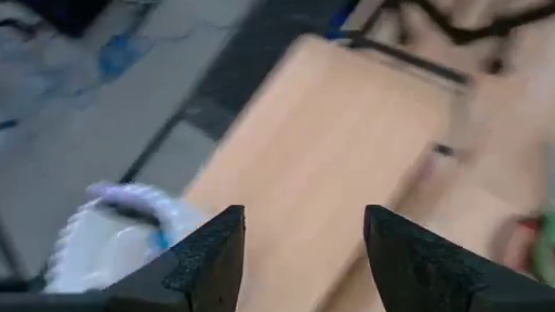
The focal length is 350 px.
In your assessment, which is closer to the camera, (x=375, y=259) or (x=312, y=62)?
(x=375, y=259)

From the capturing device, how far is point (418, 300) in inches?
2.92

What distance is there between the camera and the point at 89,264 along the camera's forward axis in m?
0.285

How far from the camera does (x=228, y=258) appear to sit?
81 millimetres

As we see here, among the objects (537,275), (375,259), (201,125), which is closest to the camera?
(375,259)

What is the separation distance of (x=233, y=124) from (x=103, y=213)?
0.525 m

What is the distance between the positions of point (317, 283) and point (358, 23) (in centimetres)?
42.6

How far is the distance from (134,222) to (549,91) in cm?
50.6

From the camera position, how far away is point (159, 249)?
0.787 feet

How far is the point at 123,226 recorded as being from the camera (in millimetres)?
284

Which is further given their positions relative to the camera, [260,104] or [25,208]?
[25,208]

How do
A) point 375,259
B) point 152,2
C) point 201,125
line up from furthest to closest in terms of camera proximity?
point 152,2
point 201,125
point 375,259

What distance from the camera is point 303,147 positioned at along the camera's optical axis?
1.225 ft

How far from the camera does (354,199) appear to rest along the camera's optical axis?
335 mm

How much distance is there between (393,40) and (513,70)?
0.559ft

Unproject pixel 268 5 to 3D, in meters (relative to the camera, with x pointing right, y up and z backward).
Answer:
(-0.022, 0.381, -0.892)

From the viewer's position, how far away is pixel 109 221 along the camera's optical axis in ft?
0.933

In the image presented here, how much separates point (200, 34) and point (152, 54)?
0.309 metres

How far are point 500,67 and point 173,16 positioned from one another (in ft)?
6.022

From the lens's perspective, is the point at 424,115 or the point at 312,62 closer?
the point at 424,115

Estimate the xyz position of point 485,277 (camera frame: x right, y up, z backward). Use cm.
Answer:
(3.7, -2.2, -6.2)

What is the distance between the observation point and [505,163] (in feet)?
1.413

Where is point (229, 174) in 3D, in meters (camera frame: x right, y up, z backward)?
(-0.054, -0.021, -0.394)
